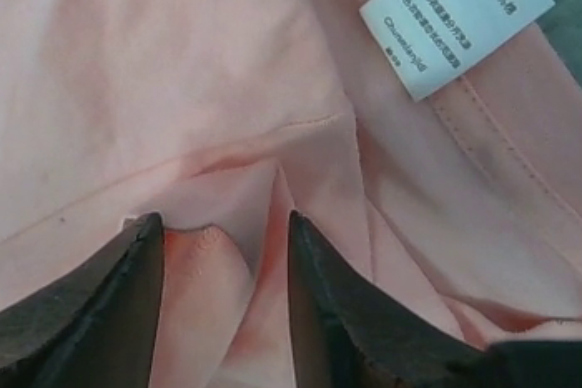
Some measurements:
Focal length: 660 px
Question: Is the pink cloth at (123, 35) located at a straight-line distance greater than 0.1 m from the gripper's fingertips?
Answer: no

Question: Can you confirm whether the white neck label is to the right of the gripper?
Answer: yes

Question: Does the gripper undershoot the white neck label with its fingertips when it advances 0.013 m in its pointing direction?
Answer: yes

